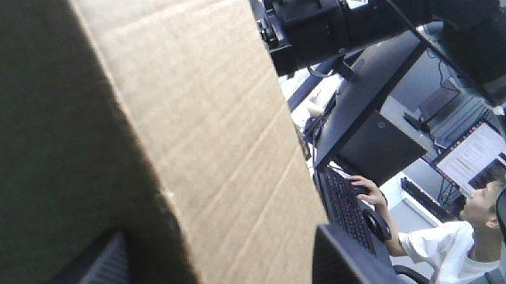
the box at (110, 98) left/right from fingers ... 2.7 centimetres left
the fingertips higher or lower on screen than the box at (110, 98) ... lower
